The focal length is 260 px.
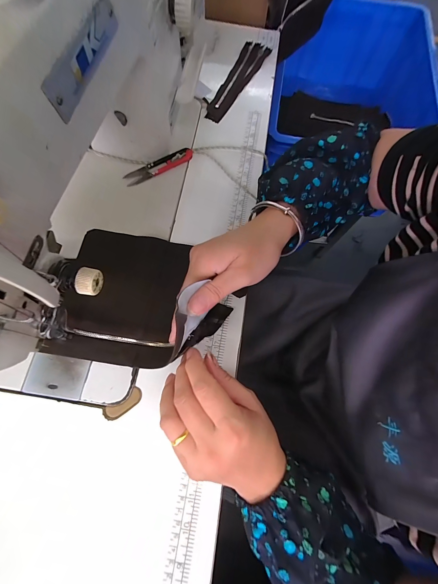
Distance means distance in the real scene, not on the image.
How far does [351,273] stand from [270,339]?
98.6cm

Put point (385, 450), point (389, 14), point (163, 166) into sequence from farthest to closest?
point (389, 14)
point (163, 166)
point (385, 450)

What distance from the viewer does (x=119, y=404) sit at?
0.928 ft

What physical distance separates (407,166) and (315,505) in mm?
343

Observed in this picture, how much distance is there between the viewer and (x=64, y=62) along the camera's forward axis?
16.3 centimetres

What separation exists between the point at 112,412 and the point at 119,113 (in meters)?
0.344

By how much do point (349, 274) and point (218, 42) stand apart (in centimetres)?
108.7

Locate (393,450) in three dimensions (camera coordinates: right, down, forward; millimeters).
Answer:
(161, 146, 237)

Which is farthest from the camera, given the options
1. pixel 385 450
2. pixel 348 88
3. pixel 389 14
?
pixel 348 88

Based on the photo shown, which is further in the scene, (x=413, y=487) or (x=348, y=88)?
(x=348, y=88)

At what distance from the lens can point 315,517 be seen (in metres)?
0.217

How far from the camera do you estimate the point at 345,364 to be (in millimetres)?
323

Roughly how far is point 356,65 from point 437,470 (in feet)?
3.323

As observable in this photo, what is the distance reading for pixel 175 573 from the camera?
0.782ft

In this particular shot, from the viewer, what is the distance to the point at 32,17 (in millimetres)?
143

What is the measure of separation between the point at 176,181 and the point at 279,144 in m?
0.262

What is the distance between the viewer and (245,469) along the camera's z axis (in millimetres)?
212

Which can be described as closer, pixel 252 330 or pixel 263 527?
pixel 263 527

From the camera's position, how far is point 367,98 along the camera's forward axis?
0.854m

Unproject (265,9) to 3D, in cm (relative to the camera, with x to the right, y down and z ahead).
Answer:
(8.1, -49.8, 45.2)

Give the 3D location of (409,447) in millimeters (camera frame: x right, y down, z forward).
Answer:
(166, 135, 223)

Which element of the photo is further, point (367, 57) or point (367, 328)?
point (367, 57)

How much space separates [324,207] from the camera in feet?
0.940
